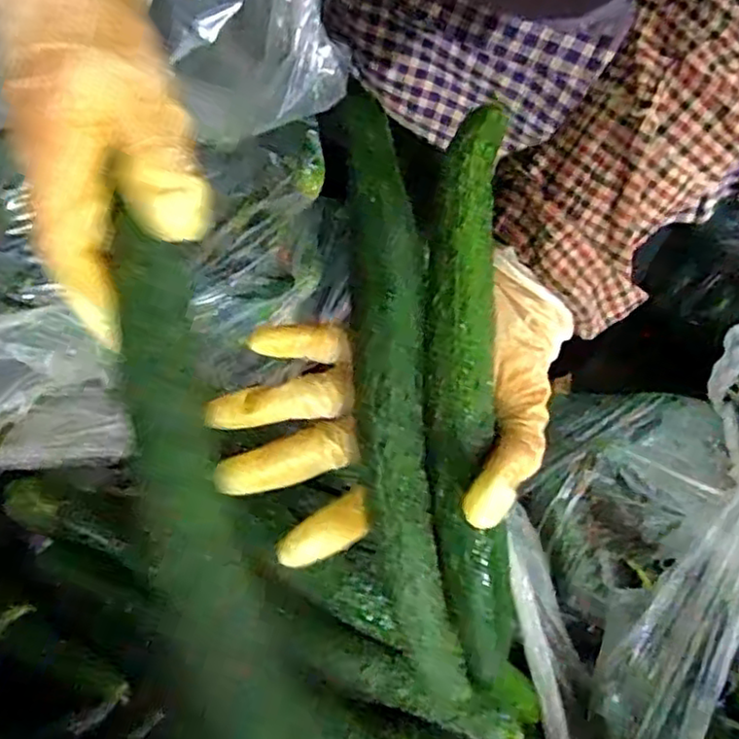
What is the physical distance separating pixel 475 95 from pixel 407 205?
342mm

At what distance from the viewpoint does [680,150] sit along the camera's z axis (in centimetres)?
28.9

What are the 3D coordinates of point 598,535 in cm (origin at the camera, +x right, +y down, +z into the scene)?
(20.9, 15.1, 61.2)

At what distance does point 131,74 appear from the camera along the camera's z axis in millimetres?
234

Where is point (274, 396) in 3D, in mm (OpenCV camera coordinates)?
(-44, 12, 309)

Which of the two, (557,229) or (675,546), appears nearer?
(557,229)

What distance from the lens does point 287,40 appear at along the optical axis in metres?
0.268

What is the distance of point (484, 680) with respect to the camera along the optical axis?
325mm

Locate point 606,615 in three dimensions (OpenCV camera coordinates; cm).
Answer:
(20.0, 20.8, 56.6)

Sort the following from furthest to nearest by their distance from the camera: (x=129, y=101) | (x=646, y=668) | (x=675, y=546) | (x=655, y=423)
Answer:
(x=655, y=423)
(x=675, y=546)
(x=646, y=668)
(x=129, y=101)

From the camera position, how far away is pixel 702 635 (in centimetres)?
49.1

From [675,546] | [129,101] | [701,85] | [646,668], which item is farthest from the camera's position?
[675,546]

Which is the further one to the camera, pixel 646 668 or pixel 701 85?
pixel 646 668

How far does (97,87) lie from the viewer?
0.759 feet

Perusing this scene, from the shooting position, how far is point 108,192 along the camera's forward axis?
0.795ft

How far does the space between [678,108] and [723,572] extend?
1.260ft

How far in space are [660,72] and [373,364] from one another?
0.569ft

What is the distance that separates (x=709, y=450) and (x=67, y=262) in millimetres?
625

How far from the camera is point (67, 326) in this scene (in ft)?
1.469

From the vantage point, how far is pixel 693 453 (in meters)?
0.664

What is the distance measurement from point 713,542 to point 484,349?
1.210ft

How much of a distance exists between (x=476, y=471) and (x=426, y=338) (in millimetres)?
62
